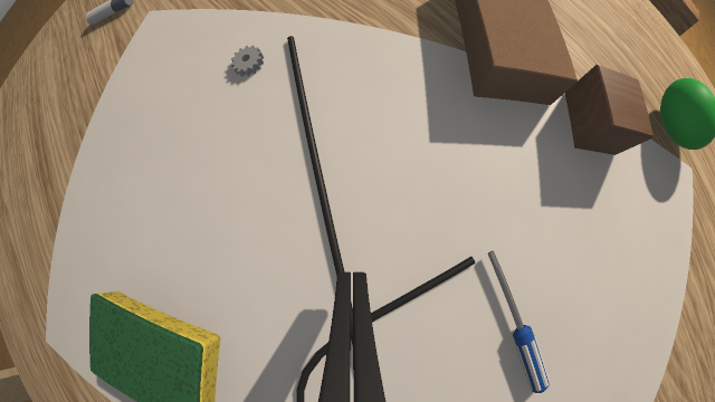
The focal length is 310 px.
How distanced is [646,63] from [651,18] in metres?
0.114

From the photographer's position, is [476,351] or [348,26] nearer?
[476,351]

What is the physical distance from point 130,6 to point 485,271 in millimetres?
422

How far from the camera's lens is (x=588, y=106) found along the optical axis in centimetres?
16.1

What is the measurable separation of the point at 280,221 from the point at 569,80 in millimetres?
203

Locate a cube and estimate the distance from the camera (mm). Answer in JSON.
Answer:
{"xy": [608, 112], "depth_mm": 141}

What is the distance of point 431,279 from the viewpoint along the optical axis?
16.9 centimetres

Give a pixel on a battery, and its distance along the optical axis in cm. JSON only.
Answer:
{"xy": [106, 10], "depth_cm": 21.0}

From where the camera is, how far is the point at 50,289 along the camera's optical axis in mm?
175

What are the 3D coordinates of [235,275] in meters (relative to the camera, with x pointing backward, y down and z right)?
(-0.176, 0.046, -0.076)

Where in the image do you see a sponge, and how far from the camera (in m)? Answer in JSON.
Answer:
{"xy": [151, 352], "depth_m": 0.139}

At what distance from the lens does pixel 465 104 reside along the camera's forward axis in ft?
0.621

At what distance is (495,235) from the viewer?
0.574ft

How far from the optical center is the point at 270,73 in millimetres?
197

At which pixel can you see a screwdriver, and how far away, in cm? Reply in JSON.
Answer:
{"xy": [524, 338], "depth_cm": 15.2}

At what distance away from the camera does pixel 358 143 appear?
0.187 metres

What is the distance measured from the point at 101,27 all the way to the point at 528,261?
469 mm

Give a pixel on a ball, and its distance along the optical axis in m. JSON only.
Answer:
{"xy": [684, 114], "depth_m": 0.143}

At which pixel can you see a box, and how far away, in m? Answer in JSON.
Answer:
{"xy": [515, 50], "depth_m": 0.153}

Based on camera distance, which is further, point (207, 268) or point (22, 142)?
point (22, 142)

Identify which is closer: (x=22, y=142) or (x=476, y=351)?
(x=476, y=351)

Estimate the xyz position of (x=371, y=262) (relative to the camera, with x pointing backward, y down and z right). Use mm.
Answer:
(-175, 36, 8)

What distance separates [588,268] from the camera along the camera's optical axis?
0.169m
